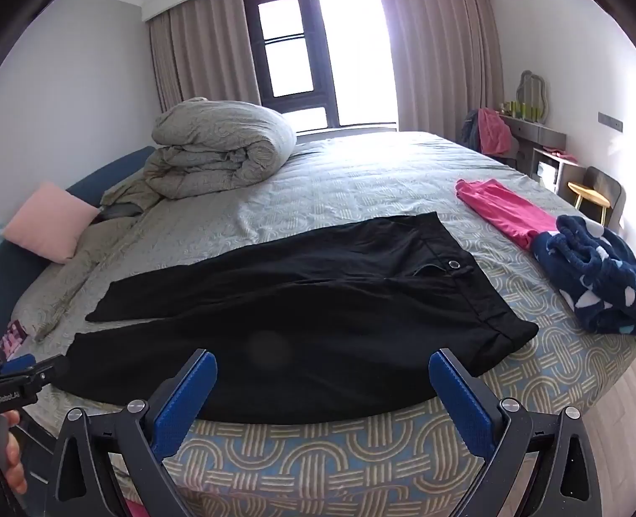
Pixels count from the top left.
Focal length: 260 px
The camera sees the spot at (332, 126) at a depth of 249.7 cm.
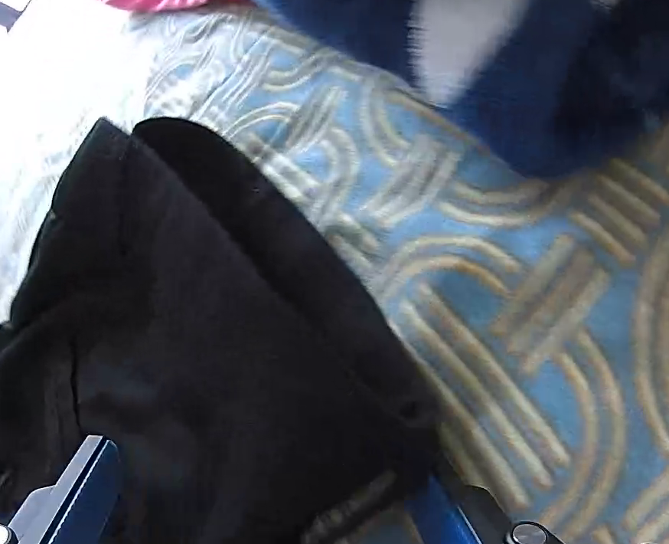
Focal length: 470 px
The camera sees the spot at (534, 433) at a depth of 11.0 cm.
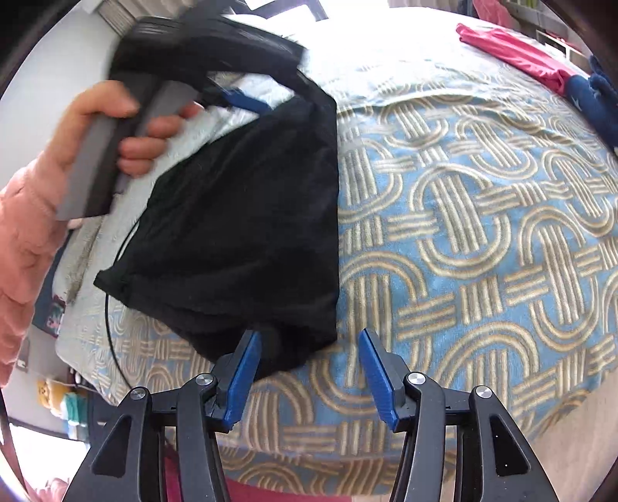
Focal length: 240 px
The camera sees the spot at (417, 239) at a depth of 12.7 cm.
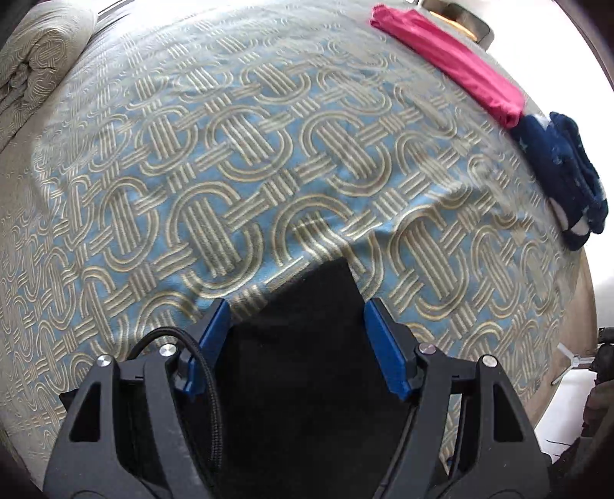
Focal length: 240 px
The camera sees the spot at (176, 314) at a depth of 12.7 cm.
